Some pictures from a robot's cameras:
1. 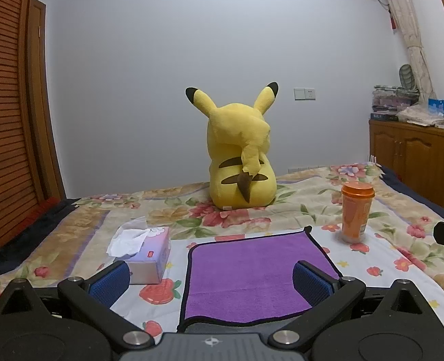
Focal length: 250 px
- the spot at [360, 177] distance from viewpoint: 41.6 inches.
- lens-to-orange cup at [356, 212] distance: 20.5 inches.
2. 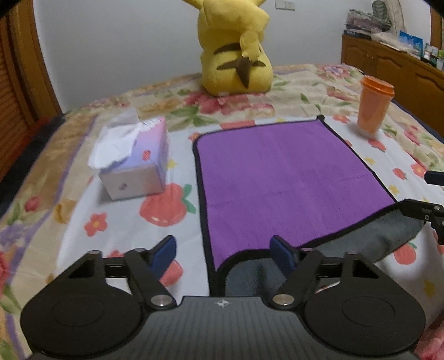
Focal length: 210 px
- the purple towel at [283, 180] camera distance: 11.7 inches.
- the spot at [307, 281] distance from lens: 2.7 inches.
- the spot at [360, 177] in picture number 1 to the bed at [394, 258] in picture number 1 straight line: 27.0 inches.
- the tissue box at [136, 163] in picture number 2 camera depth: 10.3 inches.
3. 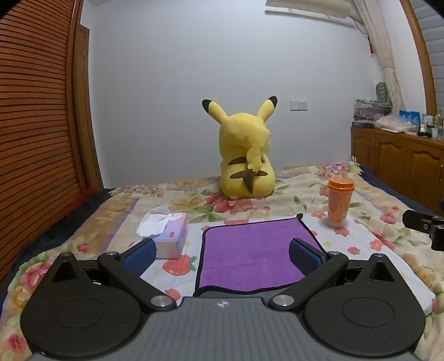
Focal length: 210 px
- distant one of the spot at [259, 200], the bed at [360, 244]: The spot at [259, 200].
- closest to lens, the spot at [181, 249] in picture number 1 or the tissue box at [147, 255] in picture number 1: The tissue box at [147, 255] in picture number 1.
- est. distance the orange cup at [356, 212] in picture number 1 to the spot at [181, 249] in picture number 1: 16.8 inches.
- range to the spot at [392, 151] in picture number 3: 47.8 inches.
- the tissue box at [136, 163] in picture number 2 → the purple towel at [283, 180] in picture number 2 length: 8.3 inches.
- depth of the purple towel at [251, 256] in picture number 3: 18.3 inches.
